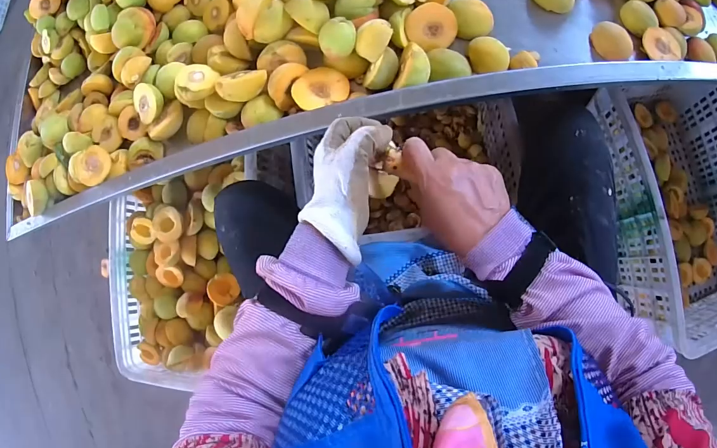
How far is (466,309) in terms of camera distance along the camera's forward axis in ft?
1.188

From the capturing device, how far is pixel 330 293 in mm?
320

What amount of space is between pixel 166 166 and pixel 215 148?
0.267 ft

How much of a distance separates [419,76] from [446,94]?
4.0 cm

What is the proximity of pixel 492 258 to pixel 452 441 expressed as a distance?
173 millimetres

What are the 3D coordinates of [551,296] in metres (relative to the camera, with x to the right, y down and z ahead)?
(0.158, 0.055, 0.283)

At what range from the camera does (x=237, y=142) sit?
45.0 cm

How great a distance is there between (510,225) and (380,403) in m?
0.192

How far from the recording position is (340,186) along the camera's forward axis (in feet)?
1.045

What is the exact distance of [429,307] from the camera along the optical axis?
0.379 metres

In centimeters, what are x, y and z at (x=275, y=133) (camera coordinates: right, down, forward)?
(-9.5, -10.8, 44.2)

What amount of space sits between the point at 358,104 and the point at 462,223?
187mm

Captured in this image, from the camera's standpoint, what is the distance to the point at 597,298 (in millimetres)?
283

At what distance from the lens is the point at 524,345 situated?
23.4 centimetres

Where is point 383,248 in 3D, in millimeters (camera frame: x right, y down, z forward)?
(32, 30, 488)

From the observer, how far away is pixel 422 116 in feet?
2.796

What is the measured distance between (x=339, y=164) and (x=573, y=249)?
0.267m

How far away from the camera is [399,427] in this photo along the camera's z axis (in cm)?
17.1
